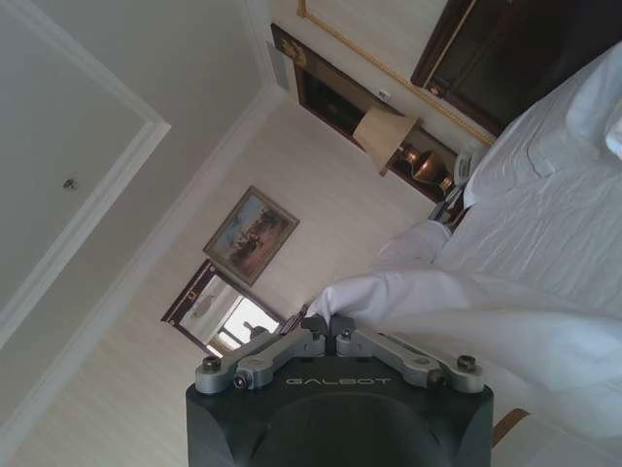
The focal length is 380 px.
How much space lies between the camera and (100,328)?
370.0cm

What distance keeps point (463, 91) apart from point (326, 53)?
105.4 centimetres

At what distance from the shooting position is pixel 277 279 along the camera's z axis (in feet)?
12.098

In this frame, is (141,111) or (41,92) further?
(141,111)

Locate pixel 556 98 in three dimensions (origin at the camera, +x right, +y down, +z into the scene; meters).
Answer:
(0.845, -0.465, 1.274)

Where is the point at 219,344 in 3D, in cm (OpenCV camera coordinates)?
(-83.2, 103.7, 362.1)

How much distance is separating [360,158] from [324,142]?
0.386 metres

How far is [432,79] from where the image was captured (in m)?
1.866

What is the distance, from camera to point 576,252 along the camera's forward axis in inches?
31.20

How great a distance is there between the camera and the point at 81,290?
10.593 ft

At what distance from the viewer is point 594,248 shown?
74.6cm

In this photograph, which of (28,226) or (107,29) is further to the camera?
(28,226)

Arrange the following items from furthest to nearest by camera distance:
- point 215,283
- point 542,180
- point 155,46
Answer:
point 215,283 → point 155,46 → point 542,180

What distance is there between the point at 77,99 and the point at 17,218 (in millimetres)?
821

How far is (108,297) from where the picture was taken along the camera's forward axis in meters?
3.691

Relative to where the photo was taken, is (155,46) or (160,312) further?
(160,312)

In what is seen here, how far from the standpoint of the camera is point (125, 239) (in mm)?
3341

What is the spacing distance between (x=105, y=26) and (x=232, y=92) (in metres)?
1.567

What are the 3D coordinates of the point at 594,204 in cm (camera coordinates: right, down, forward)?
(65.0, -7.1, 85.0)

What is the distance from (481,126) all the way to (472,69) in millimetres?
484

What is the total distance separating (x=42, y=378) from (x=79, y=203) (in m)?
2.086

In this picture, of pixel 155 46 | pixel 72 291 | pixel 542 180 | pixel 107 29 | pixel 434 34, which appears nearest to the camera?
pixel 542 180

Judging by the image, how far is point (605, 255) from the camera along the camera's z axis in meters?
0.702
